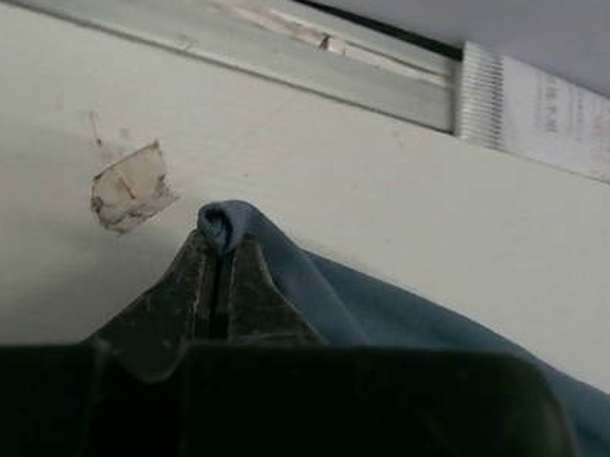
the surface at (x=42, y=191) z distance from camera	17.1 cm
the surface at (x=136, y=162)/the surface at (x=389, y=379) closer to camera	the surface at (x=389, y=379)
the surface at (x=86, y=100) range from camera	18.3 cm
range to the surface at (x=35, y=23)	17.9 cm
depth of the surface at (x=607, y=225)	30.4 cm
the surface at (x=497, y=332) depth (from camera)	25.3 cm
